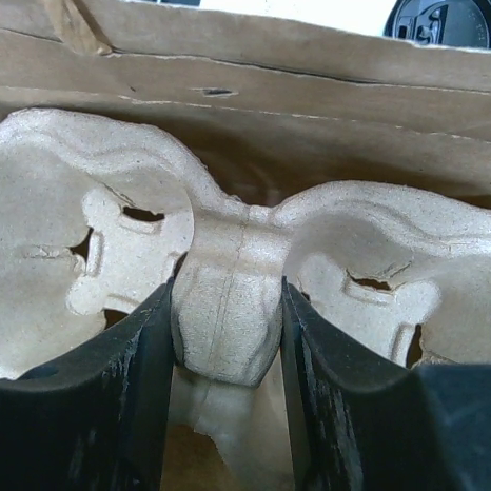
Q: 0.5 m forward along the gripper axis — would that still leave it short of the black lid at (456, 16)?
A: no
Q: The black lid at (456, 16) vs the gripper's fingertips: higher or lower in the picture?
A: higher
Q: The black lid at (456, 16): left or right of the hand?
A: right
